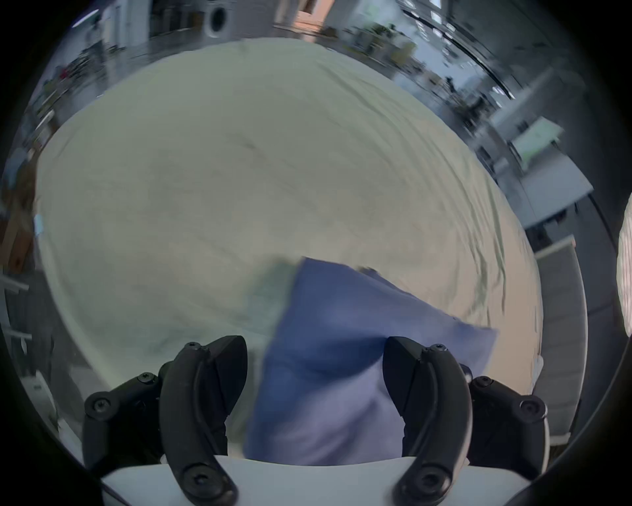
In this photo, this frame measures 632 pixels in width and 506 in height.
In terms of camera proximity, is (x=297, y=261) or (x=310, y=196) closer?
(x=297, y=261)

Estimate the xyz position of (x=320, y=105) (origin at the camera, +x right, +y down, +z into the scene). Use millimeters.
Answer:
(6, -226, 229)

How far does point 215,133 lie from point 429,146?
389mm

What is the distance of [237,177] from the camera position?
14.8cm

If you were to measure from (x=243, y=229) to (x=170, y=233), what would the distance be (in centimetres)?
6.2

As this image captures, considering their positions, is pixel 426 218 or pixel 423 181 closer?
pixel 426 218

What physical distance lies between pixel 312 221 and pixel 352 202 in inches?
1.95

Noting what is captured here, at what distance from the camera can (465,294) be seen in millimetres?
195

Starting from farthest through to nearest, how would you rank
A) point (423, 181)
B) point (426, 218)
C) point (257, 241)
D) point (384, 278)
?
point (423, 181)
point (426, 218)
point (384, 278)
point (257, 241)

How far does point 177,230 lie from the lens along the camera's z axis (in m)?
0.120

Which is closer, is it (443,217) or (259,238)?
(259,238)

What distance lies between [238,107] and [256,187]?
0.144m

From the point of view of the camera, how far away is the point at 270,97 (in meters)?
0.206

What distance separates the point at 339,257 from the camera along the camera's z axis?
154mm

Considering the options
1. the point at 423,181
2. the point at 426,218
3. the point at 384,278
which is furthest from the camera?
the point at 423,181

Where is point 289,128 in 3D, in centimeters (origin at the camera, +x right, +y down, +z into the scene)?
(-3.2, -14.9, 18.9)

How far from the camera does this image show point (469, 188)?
318 millimetres

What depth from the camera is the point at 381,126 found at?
0.855 feet

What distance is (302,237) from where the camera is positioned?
0.151 meters

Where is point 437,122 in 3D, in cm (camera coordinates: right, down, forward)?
(40.3, -43.7, 43.7)

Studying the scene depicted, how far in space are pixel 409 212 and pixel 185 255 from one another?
9.10 inches

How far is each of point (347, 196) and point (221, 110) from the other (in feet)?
0.643

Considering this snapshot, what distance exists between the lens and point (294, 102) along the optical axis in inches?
8.44
